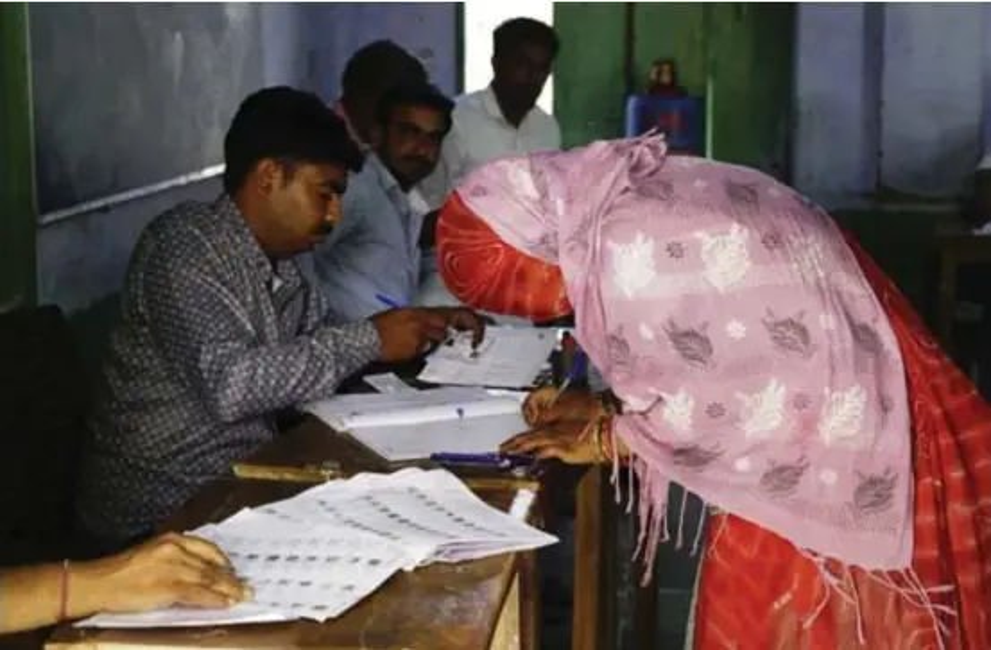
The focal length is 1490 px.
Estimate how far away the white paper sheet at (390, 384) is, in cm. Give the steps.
Opposite edges: (363, 377), (417, 389)
Real size across the line of sight ~ 9.6 cm
Apparent size = sqrt((417 - 363)**2 + (389 - 377)**2) = 55 px
Distance from the camera = focal length * real size / apparent size = 1490 * 9.6 / 55 = 260.1 cm
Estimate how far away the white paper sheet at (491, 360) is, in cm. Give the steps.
Opposite edges: (426, 357), (548, 362)
Real size across the line of sight ~ 22.0 cm
Apparent size = sqrt((548 - 426)**2 + (362 - 357)**2) = 122 px
Distance from the camera = focal length * real size / apparent size = 1490 * 22.0 / 122 = 268.7 cm
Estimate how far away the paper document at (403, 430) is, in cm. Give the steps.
Opposite edges: (309, 412), (522, 397)
Real size across the line of sight ~ 32.1 cm
Apparent size = sqrt((522 - 309)**2 + (412 - 397)**2) = 214 px
Distance from the camera = focal length * real size / apparent size = 1490 * 32.1 / 214 = 223.5 cm
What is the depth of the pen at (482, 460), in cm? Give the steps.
Opposite edges: (430, 456), (534, 463)
Real size across the line of sight ~ 14.1 cm
Apparent size = sqrt((534 - 430)**2 + (463 - 456)**2) = 104 px
Distance from the camera = focal length * real size / apparent size = 1490 * 14.1 / 104 = 202.0 cm
